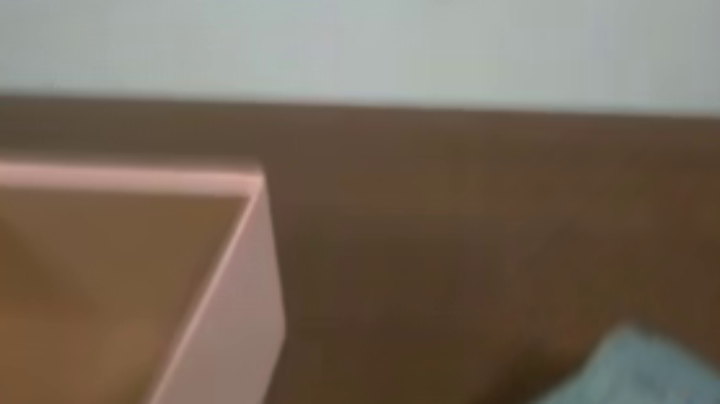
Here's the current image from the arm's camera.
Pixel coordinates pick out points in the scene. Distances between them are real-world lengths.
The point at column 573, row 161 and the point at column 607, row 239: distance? Roughly 0.090m
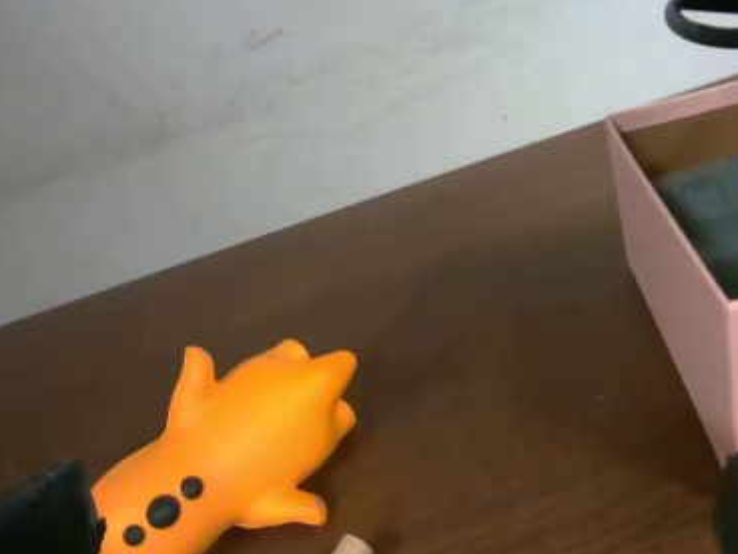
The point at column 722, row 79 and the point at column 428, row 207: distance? Roughly 0.318m
